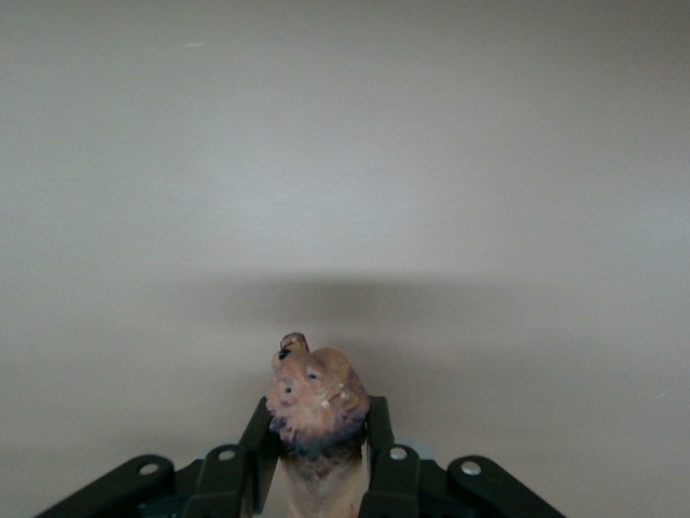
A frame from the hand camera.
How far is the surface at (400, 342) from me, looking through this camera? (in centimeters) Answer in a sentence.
The distance from the camera to the surface at (400, 342) comes out to 27.5 centimeters.
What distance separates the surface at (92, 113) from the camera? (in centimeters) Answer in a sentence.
The depth of the surface at (92, 113) is 25.9 centimeters.
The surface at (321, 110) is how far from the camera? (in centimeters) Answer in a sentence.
The depth of the surface at (321, 110) is 26.4 centimeters.
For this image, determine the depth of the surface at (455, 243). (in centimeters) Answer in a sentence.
The surface at (455, 243) appears at a camera distance of 27.2 centimeters.
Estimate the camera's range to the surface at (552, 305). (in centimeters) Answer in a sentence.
The distance between the lens and the surface at (552, 305) is 27.7 centimeters.
